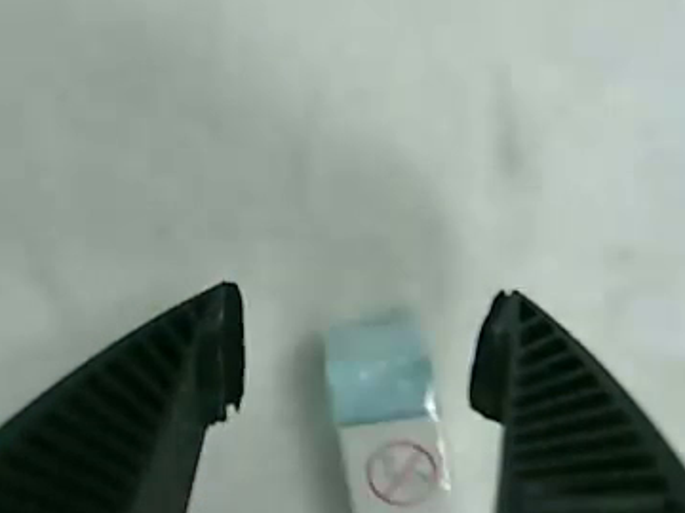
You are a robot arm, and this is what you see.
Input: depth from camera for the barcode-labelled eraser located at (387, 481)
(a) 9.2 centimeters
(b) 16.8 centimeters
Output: b
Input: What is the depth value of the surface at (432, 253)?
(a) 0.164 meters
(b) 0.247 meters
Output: a
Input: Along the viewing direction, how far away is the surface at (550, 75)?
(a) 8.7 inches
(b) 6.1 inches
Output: b
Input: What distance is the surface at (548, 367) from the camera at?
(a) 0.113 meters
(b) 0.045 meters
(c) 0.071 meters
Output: a
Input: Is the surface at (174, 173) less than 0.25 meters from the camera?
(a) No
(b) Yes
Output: b
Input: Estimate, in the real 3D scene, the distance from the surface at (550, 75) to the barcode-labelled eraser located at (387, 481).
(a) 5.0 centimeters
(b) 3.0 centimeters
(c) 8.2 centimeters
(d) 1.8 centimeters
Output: c
